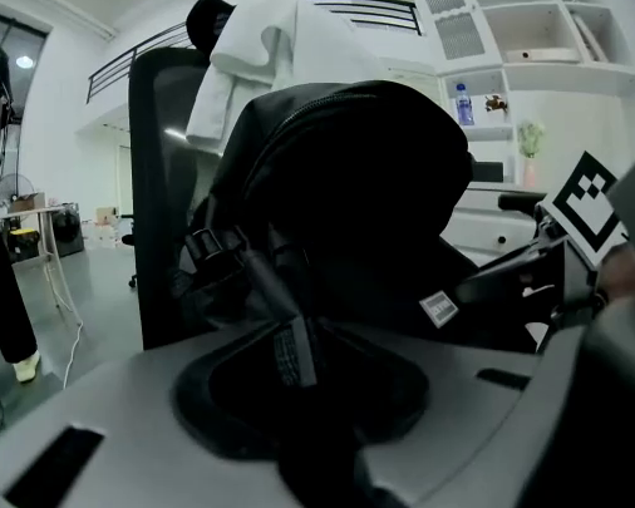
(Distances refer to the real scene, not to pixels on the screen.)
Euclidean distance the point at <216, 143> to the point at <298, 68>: 139 mm
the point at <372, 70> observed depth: 218 mm
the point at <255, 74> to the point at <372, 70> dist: 186 mm
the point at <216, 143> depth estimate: 187 mm
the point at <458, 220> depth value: 438 mm
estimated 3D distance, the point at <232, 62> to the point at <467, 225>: 597 mm
